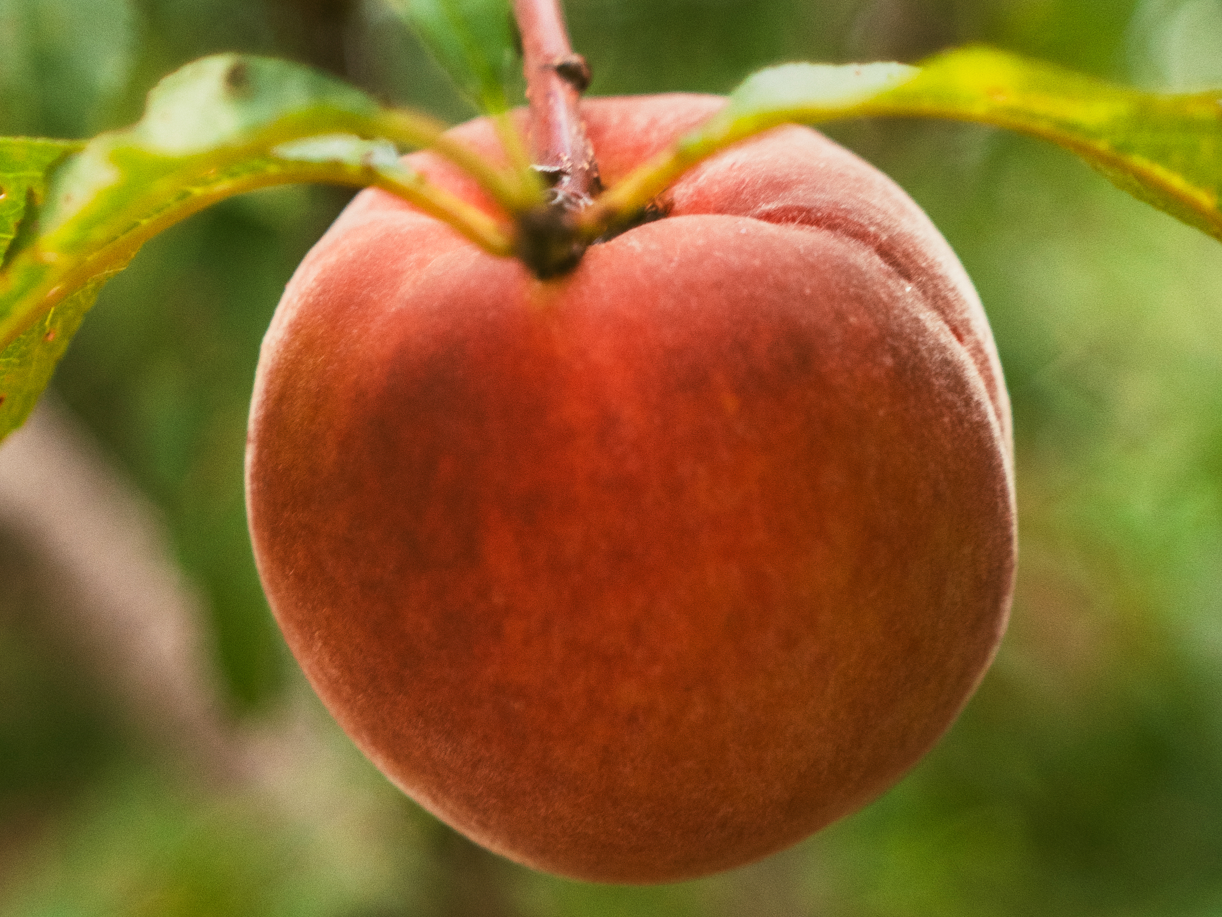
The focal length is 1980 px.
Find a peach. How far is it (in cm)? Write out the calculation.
Position in the image: (638, 505)
Edges: (261, 573), (1009, 437)
Size in the image = √((1009 − 261)² + (573 − 437)²) = 760 px
True size ≈ 6.7 cm
Distance from the camera = focal length × true size ÷ size in the image = 1980 × 6.7 ÷ 760 = 17.5 cm
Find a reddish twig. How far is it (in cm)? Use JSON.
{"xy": [539, 41], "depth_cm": 19.9}
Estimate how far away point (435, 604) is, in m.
0.172
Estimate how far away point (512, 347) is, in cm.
17.2
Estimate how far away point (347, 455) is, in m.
0.175
